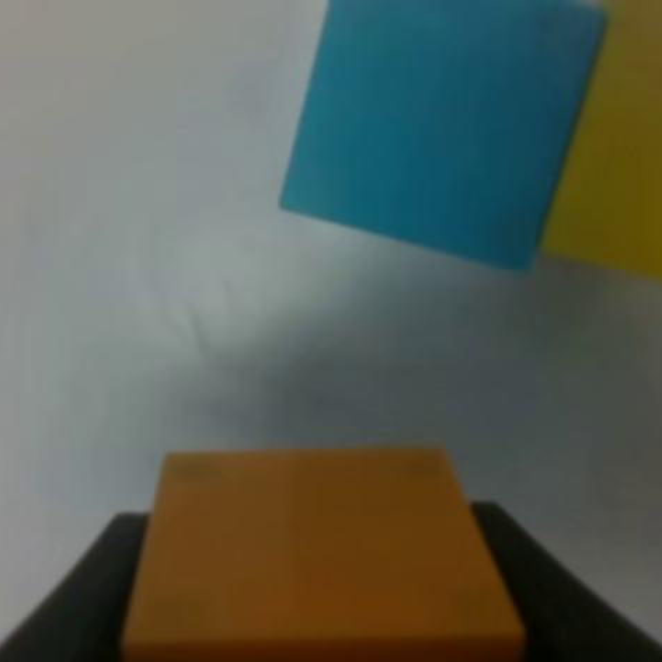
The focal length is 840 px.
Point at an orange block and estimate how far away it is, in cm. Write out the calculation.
Location: (289, 561)
Endpoints: (140, 561), (492, 561)
Span in pixels = 492 - 140 = 352 px
Actual span ≈ 4.1 cm
Depth = focal length · actual span / span in pixels = 840 · 4.1 / 352 = 9.8 cm
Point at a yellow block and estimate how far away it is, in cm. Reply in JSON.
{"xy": [633, 209], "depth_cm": 16.4}
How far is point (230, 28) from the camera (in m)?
0.17
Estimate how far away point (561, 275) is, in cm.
16.8
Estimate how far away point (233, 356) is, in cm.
18.0
